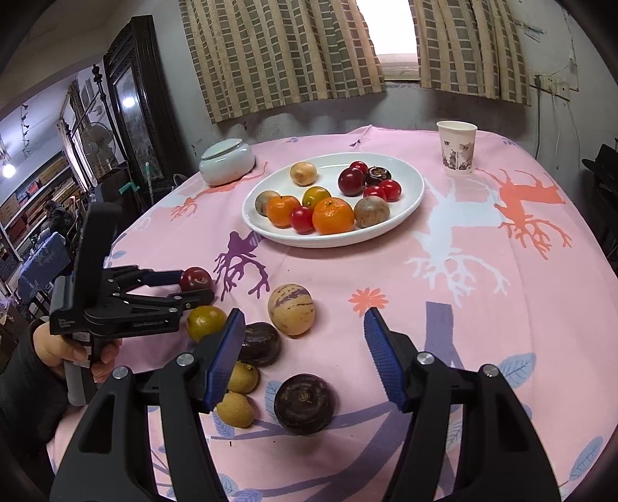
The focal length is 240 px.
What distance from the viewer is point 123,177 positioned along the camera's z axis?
1.42 metres

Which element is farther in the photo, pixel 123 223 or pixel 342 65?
pixel 123 223

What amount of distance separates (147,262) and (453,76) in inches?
41.35

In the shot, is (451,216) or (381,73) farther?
(381,73)

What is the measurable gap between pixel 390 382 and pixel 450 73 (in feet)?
3.20

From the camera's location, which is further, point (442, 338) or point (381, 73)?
point (381, 73)

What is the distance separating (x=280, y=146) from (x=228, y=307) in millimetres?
524

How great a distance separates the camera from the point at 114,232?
0.14 m

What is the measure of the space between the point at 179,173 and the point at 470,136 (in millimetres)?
1572

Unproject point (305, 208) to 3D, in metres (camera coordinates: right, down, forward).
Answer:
(0.000, -0.051, 0.274)

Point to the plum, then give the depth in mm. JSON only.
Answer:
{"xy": [196, 279], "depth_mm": 234}

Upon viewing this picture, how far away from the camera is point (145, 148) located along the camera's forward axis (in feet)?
4.07

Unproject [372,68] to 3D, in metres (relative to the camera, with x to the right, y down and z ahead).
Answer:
(0.266, -0.734, 0.710)

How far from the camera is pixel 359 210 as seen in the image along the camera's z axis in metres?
0.25

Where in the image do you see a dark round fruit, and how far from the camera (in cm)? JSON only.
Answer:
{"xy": [305, 404], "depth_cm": 12.8}

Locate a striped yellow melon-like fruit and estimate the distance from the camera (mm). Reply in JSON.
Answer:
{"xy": [292, 309], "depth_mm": 172}

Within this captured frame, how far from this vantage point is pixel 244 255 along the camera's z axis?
0.28 metres

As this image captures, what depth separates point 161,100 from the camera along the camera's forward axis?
1057mm

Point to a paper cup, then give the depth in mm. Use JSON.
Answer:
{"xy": [457, 153], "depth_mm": 300}

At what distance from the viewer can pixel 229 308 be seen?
0.23 meters

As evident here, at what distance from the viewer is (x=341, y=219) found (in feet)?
0.81
